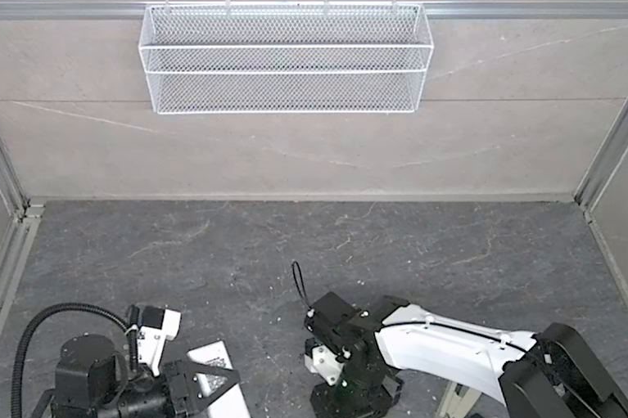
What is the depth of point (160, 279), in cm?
109.8
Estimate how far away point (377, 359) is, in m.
0.705
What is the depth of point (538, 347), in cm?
55.6
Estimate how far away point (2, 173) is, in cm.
118.5
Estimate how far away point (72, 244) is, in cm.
116.1
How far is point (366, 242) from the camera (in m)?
1.159
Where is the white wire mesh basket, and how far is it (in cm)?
(185, 69), 95.2 cm
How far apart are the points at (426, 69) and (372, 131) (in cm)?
25.5
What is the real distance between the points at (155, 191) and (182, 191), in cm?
5.7
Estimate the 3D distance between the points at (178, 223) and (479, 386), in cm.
74.2
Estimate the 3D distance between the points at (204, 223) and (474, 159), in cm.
55.4
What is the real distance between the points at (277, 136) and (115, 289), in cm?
42.0
